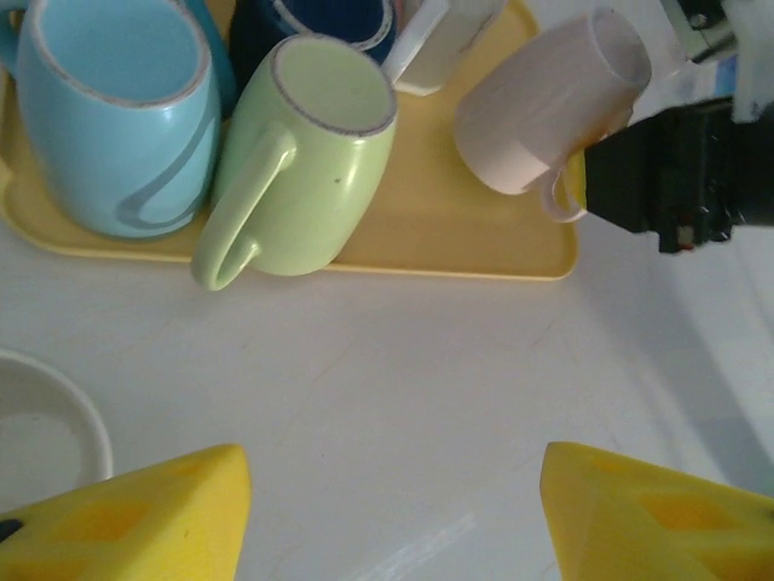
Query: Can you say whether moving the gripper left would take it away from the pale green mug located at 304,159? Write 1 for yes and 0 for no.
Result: 0
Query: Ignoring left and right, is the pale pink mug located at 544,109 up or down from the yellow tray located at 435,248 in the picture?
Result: up
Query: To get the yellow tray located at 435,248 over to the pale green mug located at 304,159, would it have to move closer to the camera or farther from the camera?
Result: closer
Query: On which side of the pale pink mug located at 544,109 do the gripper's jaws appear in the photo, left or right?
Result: left
